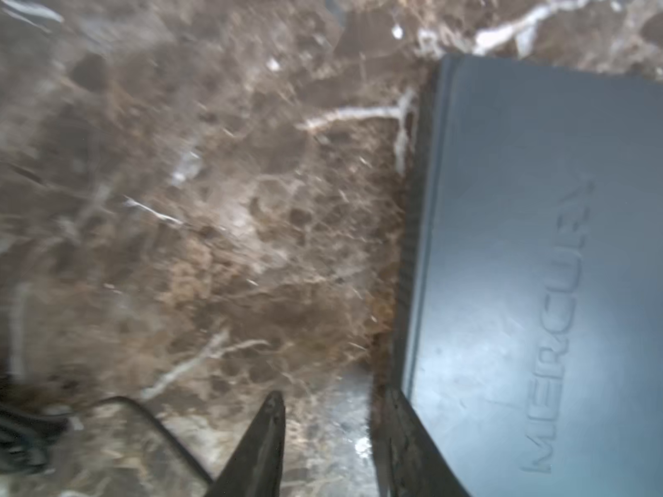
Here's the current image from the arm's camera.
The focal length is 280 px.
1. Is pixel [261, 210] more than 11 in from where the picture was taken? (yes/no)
No.
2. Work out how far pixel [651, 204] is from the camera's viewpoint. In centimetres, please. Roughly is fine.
10 cm.
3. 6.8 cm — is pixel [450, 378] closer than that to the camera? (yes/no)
No.
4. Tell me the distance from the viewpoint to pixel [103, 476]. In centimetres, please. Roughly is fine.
13 cm.
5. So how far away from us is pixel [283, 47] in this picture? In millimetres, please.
121 mm.
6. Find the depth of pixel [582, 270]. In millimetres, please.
98 mm.
